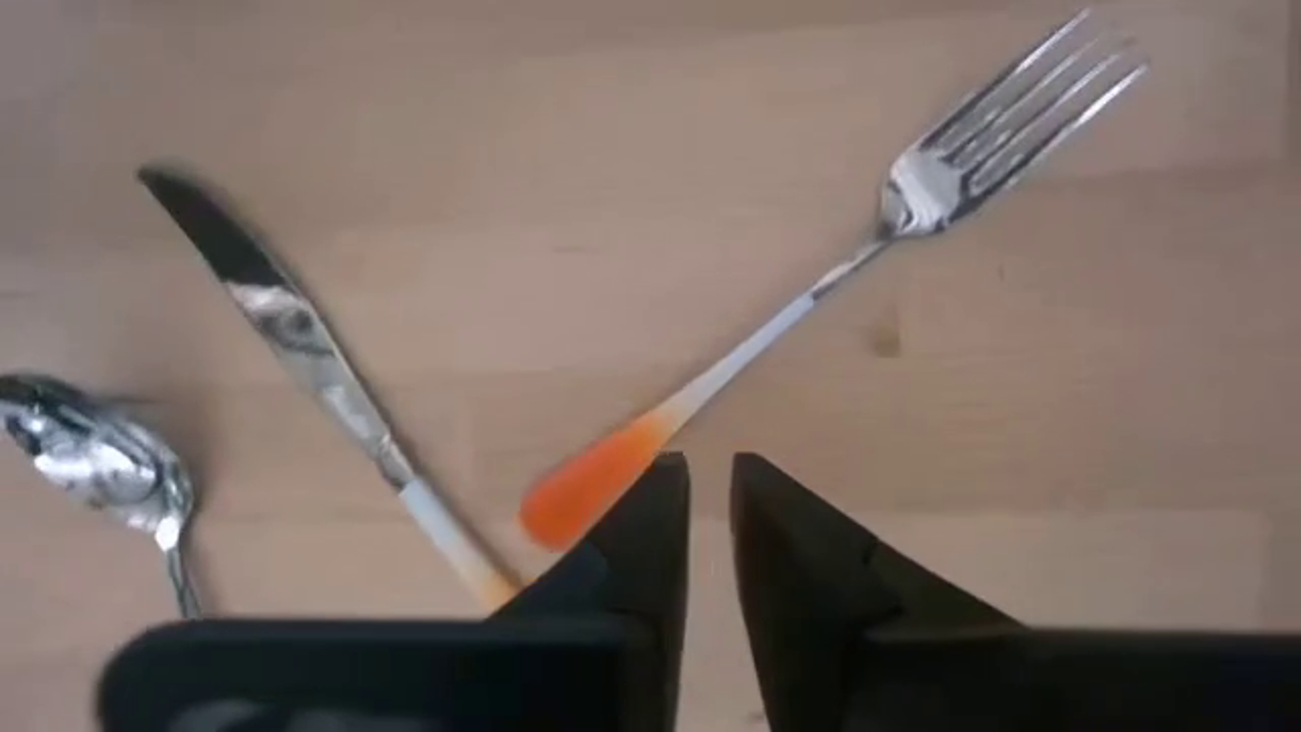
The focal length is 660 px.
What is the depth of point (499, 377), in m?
0.191
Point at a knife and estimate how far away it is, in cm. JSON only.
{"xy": [273, 303], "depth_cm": 19.9}
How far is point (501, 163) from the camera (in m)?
0.183
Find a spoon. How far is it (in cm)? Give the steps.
Pixel: (96, 454)
Edge pixels: (91, 505), (159, 438)
Apparent span = √((159 − 91)² + (505 − 438)²) = 95 px
Physical span ≈ 3.0 cm
Depth = focal length × physical span ÷ apparent span = 660 × 3.0 ÷ 95 = 20.8 cm
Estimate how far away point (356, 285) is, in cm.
19.5
